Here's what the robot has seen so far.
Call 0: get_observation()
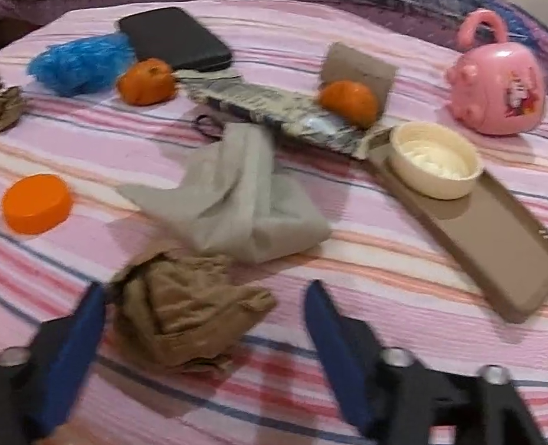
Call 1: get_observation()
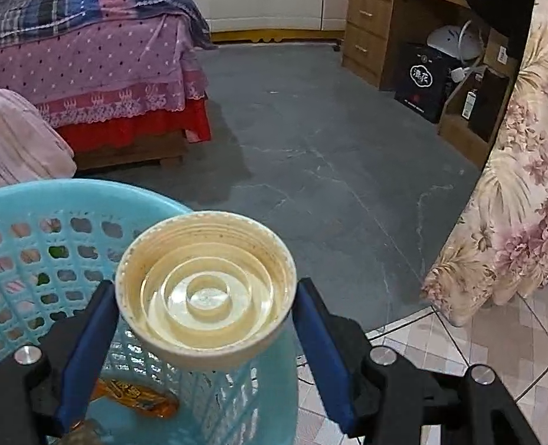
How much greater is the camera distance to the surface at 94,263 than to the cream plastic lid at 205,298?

11.4 centimeters

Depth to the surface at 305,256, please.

86.6 centimeters

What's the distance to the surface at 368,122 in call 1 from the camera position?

143.9 centimeters

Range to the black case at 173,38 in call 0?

29.8 centimeters

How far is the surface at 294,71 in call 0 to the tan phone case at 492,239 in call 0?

20.5 centimeters

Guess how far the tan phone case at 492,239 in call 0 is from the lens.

17.9 centimeters

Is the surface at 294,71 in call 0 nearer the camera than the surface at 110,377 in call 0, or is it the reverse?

The surface at 110,377 in call 0

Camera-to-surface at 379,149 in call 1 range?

127.5 centimeters

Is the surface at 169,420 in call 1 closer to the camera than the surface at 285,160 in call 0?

No

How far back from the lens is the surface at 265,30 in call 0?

33.9 centimeters

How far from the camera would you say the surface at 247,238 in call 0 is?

14.2 centimeters

